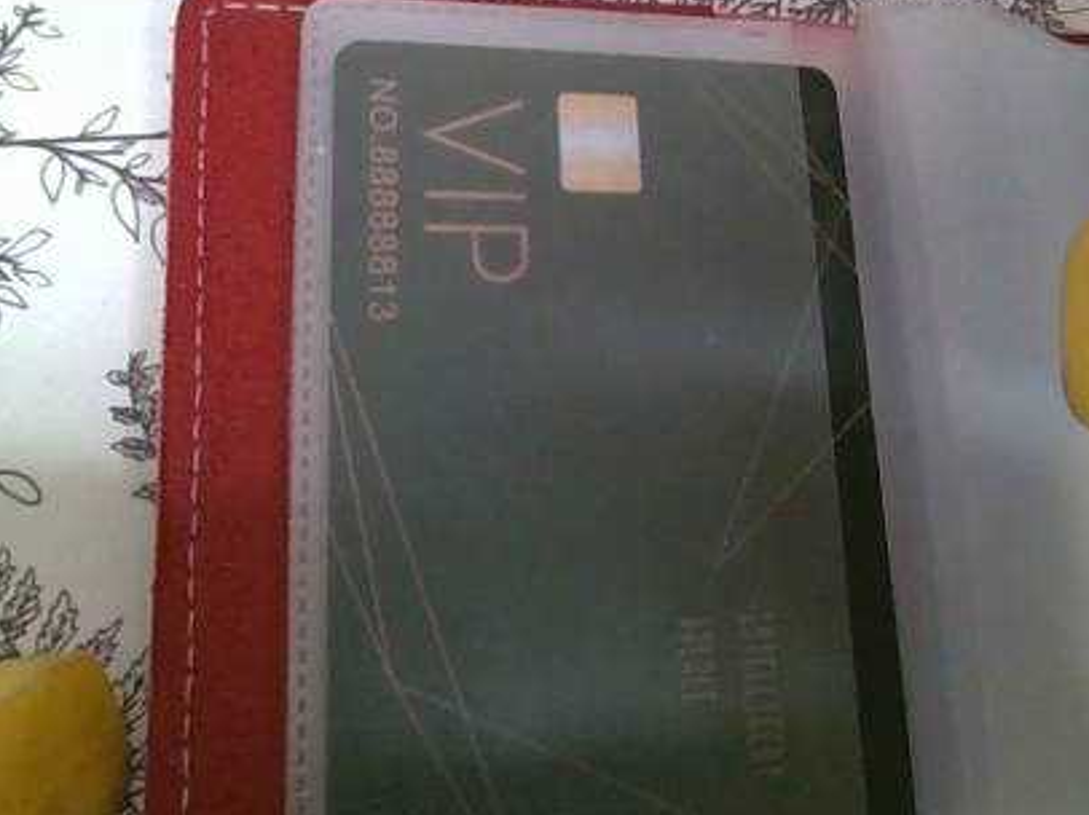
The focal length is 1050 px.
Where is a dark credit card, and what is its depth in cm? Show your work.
Pixel: (596, 497)
Edge pixels: (331, 495), (878, 495)
Apparent span = 878 - 331 = 547 px
True span: about 5.3 cm
Distance from the camera = focal length * true span / apparent span = 1050 * 5.3 / 547 = 10.2 cm
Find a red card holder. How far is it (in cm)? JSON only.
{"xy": [234, 470], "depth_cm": 9.7}
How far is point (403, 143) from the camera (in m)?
0.11
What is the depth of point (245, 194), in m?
0.10
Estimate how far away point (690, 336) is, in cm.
10.6
